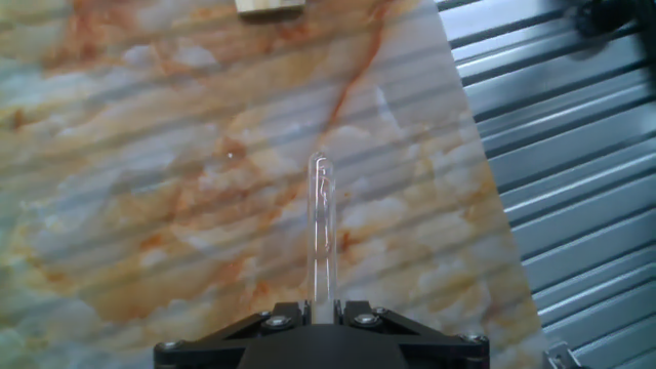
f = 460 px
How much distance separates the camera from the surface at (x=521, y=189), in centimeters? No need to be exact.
Maybe 50 cm.
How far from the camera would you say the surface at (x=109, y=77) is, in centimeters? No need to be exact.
Roughly 41 cm from the viewpoint.
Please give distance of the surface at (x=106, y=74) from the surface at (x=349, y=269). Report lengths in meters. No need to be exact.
Roughly 0.29 m.
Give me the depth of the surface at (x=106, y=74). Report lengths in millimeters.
Somewhere near 411 mm.
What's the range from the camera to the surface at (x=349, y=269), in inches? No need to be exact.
About 18 in from the camera.
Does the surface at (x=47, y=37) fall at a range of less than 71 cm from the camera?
yes
